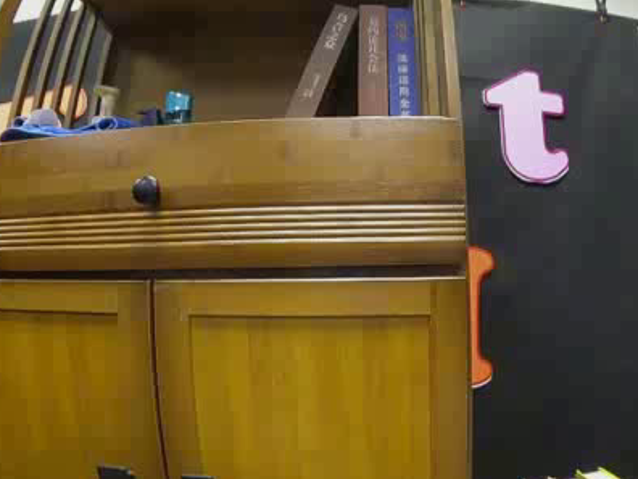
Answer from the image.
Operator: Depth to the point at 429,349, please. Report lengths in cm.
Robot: approx. 45.5cm
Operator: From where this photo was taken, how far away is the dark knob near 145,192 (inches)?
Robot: approx. 18.3in
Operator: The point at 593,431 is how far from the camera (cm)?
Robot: approx. 96.0cm
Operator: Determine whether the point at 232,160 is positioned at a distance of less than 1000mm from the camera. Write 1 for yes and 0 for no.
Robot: 1
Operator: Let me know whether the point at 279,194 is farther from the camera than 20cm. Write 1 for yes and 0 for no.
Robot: 1
